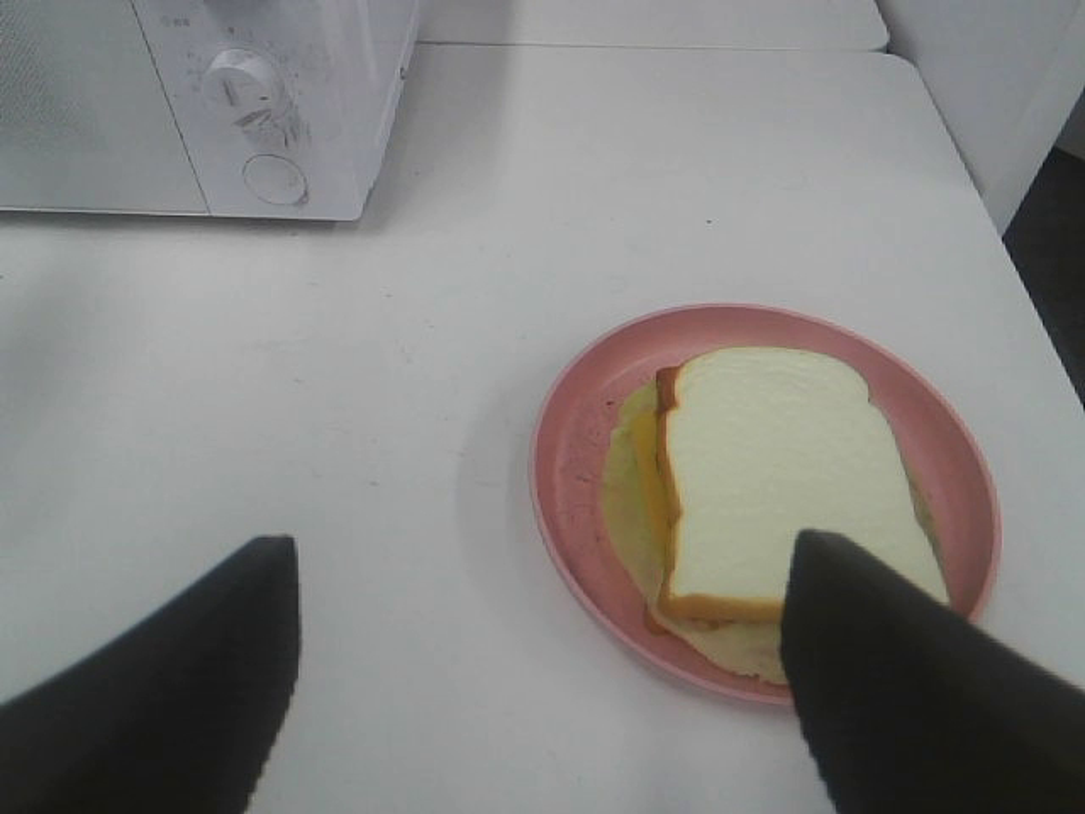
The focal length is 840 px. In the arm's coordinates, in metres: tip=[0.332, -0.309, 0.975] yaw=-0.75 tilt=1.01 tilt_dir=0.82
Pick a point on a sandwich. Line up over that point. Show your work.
Sandwich: pixel (770, 494)
Where the gripper would land: below the image
Error right in the image ~ 0.102 m
Error up in the image ~ 0.125 m
Image right, in the arm's axes = (cos(yaw), sin(yaw)) = (cos(-0.75), sin(-0.75)) = (0.732, -0.682)
Image up, in the arm's axes = (-sin(yaw), cos(yaw)) = (0.682, 0.732)
Move = error right * image right + error up * image up = 0.102 * (0.732, -0.682) + 0.125 * (0.682, 0.732) = (0.160, 0.022) m
New position = tip + move = (0.332, -0.309) + (0.160, 0.022) = (0.492, -0.287) m
Length of the move = sqrt(0.160**2 + 0.022**2) = 0.162 m
Lined up already (within 0.02 m)? 0.162 >= 0.02, so no
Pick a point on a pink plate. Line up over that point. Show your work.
Pink plate: pixel (577, 399)
Where the gripper would land: below the image
Error right in the image ~ 0.026 m
Error up in the image ~ 0.201 m
Image right, in the arm's axes = (cos(yaw), sin(yaw)) = (cos(-0.75), sin(-0.75)) = (0.732, -0.682)
Image up, in the arm's axes = (-sin(yaw), cos(yaw)) = (0.682, 0.732)
Move = error right * image right + error up * image up = 0.026 * (0.732, -0.682) + 0.201 * (0.682, 0.732) = (0.156, 0.129) m
New position = tip + move = (0.332, -0.309) + (0.156, 0.129) = (0.488, -0.180) m
Length of the move = sqrt(0.156**2 + 0.129**2) = 0.202 m
Lined up already (within 0.02 m)? 0.202 >= 0.02, so no
